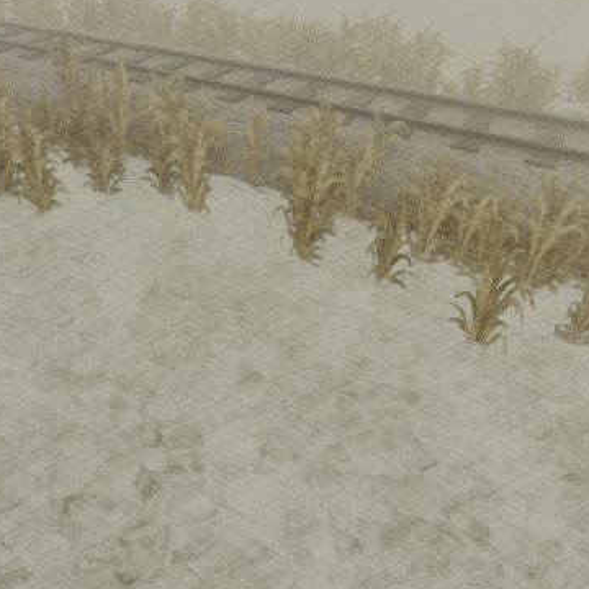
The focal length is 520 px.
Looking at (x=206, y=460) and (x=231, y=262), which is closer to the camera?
(x=206, y=460)

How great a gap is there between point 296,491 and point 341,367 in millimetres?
1807

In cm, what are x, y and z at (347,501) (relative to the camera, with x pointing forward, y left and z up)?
(535, -49, -201)

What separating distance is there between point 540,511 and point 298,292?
3.92 meters

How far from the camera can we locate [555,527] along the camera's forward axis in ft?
17.7

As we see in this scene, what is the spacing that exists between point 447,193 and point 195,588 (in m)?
5.71

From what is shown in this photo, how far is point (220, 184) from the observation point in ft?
31.9

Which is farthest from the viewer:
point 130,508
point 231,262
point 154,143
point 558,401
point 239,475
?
point 154,143

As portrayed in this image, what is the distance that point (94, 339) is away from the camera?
21.9ft

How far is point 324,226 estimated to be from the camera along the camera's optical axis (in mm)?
8656

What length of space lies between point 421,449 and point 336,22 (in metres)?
21.7

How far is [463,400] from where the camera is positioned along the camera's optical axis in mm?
6510

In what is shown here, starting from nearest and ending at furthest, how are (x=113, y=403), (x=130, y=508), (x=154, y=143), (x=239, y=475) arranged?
(x=130, y=508) → (x=239, y=475) → (x=113, y=403) → (x=154, y=143)

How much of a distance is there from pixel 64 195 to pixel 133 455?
236 inches

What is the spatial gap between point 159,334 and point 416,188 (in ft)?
13.5

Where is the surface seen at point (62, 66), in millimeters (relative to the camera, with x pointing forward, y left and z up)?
(10257, 4870, 4797)

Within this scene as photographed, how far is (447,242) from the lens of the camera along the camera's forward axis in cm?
792

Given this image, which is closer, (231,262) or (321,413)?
(321,413)

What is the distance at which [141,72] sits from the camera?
11.9 meters

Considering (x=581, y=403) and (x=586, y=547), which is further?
(x=581, y=403)

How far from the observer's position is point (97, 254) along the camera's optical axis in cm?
811

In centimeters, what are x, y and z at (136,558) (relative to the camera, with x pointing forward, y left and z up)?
(469, 143, -234)

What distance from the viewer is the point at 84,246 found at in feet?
27.1
